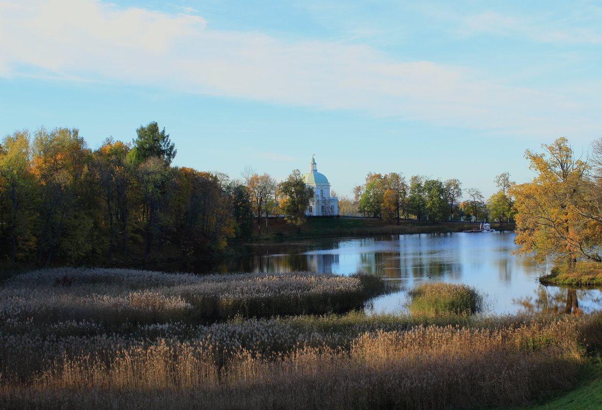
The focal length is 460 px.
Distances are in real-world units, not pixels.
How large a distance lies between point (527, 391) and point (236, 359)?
19.1 feet

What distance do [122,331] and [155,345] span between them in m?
3.05

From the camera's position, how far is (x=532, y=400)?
27.2 ft

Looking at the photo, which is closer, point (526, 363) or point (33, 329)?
point (526, 363)

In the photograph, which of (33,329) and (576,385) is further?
(33,329)

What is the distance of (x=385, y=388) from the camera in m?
8.09

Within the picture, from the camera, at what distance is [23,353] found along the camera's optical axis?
10.5 m

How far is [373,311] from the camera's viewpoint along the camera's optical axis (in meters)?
19.2

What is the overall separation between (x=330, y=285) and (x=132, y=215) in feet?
103

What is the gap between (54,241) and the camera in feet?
118

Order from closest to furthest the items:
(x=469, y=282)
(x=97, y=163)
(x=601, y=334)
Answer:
(x=601, y=334), (x=469, y=282), (x=97, y=163)

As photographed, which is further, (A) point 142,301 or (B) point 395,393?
(A) point 142,301

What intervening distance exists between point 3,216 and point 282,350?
31355 mm

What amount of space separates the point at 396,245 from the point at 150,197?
31.1 m

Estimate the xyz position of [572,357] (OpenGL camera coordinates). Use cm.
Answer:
(592, -333, -998)

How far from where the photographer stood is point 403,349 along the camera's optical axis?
10.4 metres

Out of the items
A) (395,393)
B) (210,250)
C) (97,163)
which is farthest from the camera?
(210,250)

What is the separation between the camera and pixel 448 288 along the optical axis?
70.1 ft

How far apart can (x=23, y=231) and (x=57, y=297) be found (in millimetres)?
18968

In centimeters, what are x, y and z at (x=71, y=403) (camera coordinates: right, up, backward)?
(-376, -326, -752)

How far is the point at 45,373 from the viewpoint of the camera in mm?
8820

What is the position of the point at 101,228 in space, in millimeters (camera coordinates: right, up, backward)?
(-18431, -2179, -42375)

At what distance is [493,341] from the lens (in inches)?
429
